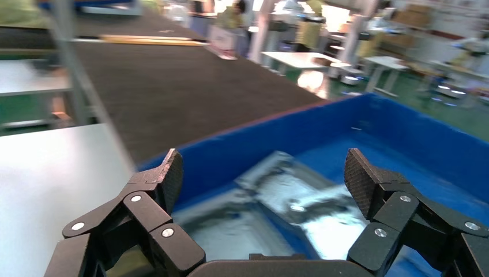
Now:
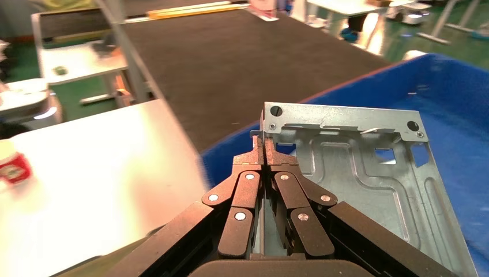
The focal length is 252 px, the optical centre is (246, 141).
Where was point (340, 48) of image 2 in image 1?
[292, 88]
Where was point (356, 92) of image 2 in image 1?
[307, 119]
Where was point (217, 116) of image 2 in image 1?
[165, 137]
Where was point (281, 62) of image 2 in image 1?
[236, 94]
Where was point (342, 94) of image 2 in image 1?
[294, 119]
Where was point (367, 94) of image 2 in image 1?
[317, 123]
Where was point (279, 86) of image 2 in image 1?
[233, 115]
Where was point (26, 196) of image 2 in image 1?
out of view
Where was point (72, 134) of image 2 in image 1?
out of view
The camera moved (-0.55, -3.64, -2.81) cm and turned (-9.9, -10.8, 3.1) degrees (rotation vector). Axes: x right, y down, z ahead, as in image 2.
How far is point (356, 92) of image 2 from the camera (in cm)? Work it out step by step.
Same point in image 1: (307, 119)
Lens distortion: small
Corrected for the turn = (307, 119) rotated by (9.9, 10.8, -3.1) degrees = (361, 66)
Parallax in y = 66 - 92 = -26 px
Pixels from centre = 66 - 141 = -75 px
Depth = (focal length · move down - pixels from centre · move ahead) / parallax = (252 · (-3.64) - (-75) · (-2.81)) / (-26) = (-917.28 - 210.75) / (-26) = -1128.03 / (-26) = 43.4 cm
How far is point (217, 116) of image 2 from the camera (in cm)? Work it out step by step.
Same point in image 1: (165, 137)
Lens distortion: small
Corrected for the turn = (165, 137) rotated by (9.9, 10.8, -3.1) degrees = (213, 97)
Parallax in y = 97 - 116 = -19 px
Pixels from centre = 97 - 141 = -44 px
Depth = (focal length · move down - pixels from centre · move ahead) / parallax = (252 · (-3.64) - (-44) · (-2.81)) / (-19) = (-917.28 - 123.64) / (-19) = -1040.92 / (-19) = 54.8 cm
